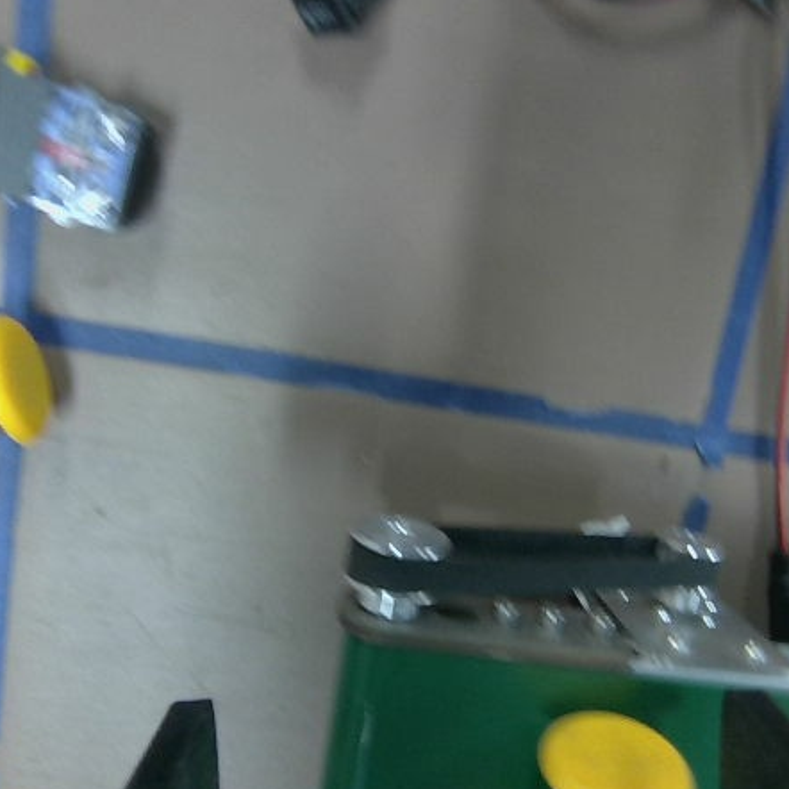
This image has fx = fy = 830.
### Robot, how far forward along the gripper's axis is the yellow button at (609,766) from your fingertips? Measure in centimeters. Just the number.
6.0

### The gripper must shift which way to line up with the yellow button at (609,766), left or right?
right

